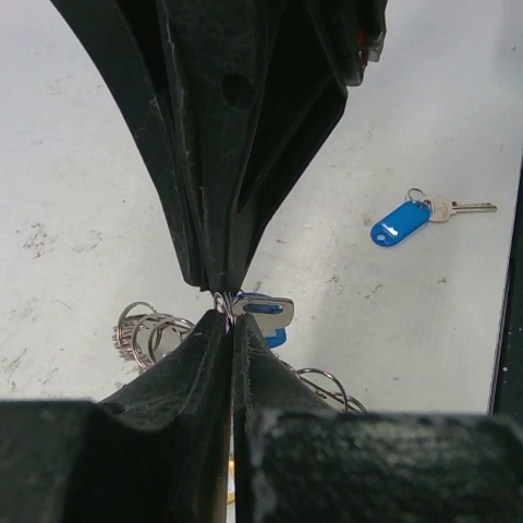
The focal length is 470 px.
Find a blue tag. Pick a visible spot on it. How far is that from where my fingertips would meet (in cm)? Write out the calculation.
Where the fingertips would meet: at (231, 321), depth ≈ 14.9 cm
Blue tag: at (409, 217), depth ≈ 34.0 cm
Forward = object depth − fingertip depth = 34.0 − 14.9 = 19.1 cm
Right of the fingertips ≈ 12.1 cm
Down from the fingertips ≈ -5.3 cm
Distance = √(forward² + right² + down²) = √(19.1² + 12.1² + (-5.3)²) = 23.2 cm
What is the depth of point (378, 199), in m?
0.36
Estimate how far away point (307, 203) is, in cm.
36.8
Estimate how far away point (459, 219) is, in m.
0.34
